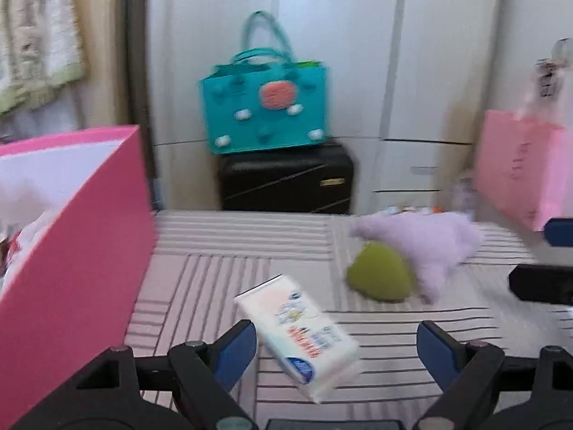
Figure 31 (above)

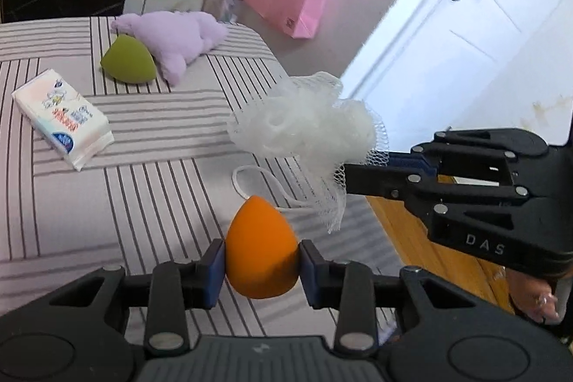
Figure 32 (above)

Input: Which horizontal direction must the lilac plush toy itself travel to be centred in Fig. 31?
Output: left
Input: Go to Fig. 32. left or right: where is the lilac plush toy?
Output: left
